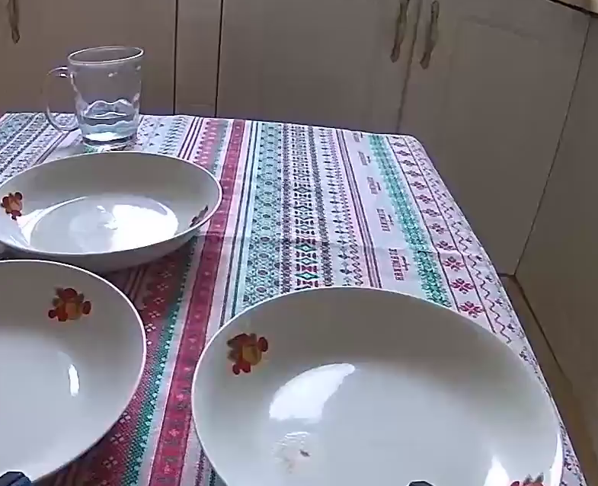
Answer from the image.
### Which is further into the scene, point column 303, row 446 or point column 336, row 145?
Point column 336, row 145 lies farther out.

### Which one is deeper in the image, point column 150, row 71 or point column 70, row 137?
Point column 150, row 71, I'd say.

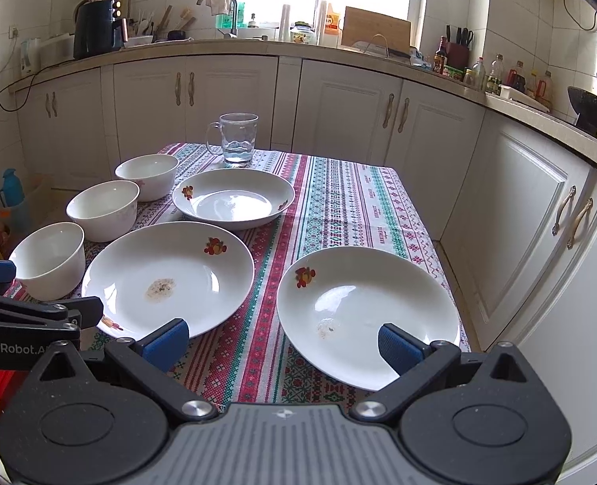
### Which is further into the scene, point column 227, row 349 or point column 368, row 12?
Point column 368, row 12 lies farther out.

